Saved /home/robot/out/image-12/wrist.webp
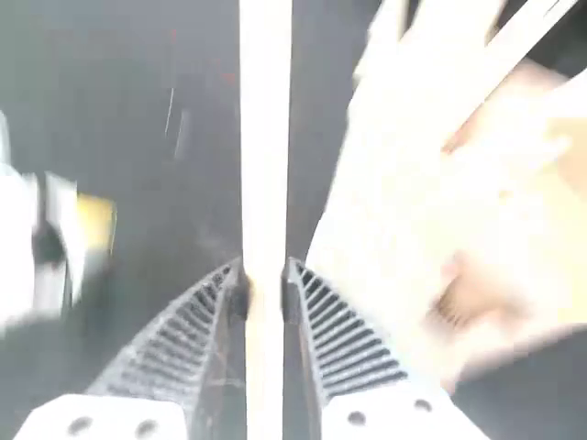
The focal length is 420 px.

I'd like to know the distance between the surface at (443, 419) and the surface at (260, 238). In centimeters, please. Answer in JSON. {"answer_cm": 7.2}
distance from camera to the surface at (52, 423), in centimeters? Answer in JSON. {"answer_cm": 7.1}
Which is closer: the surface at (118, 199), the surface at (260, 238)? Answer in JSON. {"answer": "surface at (260, 238)"}
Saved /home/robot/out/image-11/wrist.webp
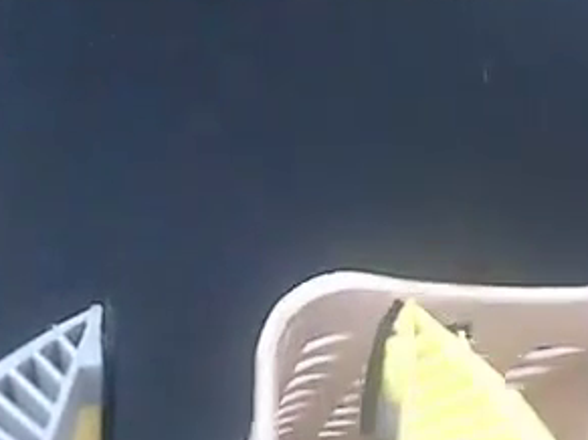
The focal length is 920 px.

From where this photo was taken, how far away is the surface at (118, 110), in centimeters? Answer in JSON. {"answer_cm": 34.4}
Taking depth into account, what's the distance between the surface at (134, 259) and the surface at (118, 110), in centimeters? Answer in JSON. {"answer_cm": 6.0}
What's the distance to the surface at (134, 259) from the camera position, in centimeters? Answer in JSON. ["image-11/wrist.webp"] {"answer_cm": 32.4}
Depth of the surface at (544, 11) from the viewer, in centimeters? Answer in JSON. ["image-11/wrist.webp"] {"answer_cm": 37.6}
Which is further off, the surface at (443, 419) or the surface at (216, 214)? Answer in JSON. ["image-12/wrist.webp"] {"answer": "surface at (216, 214)"}
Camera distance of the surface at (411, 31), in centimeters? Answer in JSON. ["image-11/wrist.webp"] {"answer_cm": 36.8}
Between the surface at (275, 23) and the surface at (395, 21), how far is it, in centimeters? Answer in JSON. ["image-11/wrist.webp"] {"answer_cm": 4.8}
